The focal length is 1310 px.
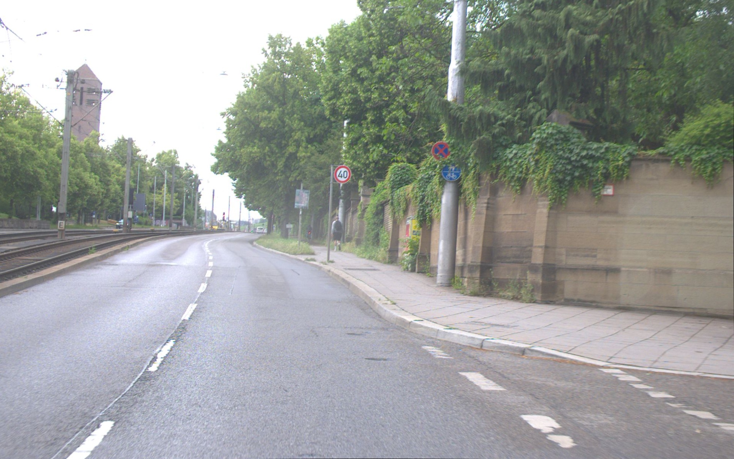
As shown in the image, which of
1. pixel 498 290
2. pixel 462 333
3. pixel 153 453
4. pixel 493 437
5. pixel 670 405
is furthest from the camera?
pixel 498 290

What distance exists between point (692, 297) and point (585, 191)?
265 centimetres

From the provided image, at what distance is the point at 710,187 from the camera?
75.0 feet

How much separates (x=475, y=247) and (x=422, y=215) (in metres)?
11.7

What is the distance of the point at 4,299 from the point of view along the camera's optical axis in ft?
68.7

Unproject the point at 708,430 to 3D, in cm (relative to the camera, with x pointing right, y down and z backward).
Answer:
(258, 153, -982)

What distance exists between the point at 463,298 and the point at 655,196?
3848 mm

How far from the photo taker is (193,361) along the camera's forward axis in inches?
533

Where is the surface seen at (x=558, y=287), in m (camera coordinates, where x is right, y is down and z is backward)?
(3.49, 1.11, -23.51)

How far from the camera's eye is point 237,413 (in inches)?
398

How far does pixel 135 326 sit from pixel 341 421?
784cm

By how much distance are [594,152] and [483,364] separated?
1001 cm

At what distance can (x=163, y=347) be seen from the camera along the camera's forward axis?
14.6 meters

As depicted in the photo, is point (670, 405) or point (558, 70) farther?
point (558, 70)

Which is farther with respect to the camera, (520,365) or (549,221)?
(549,221)

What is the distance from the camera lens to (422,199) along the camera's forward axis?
39.6 m

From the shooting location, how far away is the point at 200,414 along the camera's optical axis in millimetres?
10004

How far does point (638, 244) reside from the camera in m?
23.2

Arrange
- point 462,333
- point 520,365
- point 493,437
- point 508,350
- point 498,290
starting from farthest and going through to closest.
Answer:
1. point 498,290
2. point 462,333
3. point 508,350
4. point 520,365
5. point 493,437

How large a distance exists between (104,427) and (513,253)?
1634cm

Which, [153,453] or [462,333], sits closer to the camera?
[153,453]

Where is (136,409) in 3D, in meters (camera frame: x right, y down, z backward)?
(-1.79, 1.44, -10.31)

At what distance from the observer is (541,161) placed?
23898 millimetres
